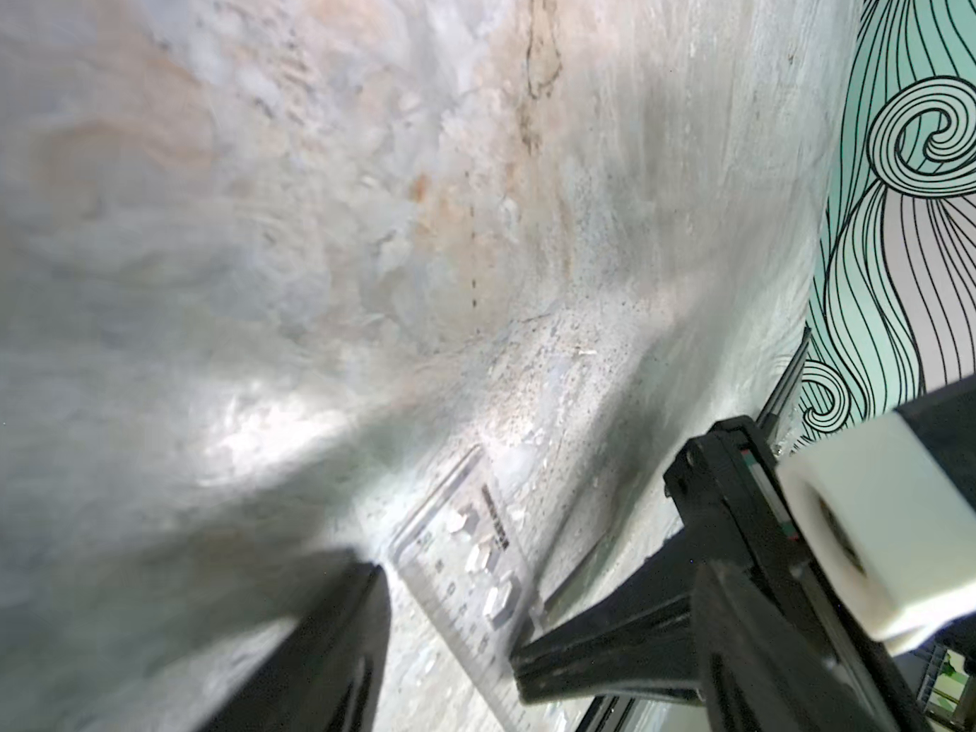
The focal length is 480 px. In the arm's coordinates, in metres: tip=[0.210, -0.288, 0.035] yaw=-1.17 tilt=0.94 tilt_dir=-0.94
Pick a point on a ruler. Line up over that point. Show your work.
Ruler: at (457, 555)
Going straight down, the gripper lands at: (438, 523)
Gap right in the picture ~ 0.005 m
Gap up in the picture ~ -0.013 m
Picture right, in the arm's axes = (cos(yaw), sin(yaw)) = (cos(-1.17), sin(-1.17)) = (0.390, -0.921)
Picture up, in the arm's axes = (-sin(yaw), cos(yaw)) = (0.921, 0.390)
Move = gap right * picture right + gap up * picture up = 0.005 * (0.390, -0.921) + (-0.013) * (0.921, 0.390) = (-0.010, -0.010) m
Target = tip + move = (0.210, -0.288) + (-0.010, -0.010) = (0.200, -0.298) m
Distance to move = sqrt((-0.010)**2 + (-0.010)**2) = 0.014 m
Already lined up (within 0.02 m)? 0.014 < 0.02, so yes
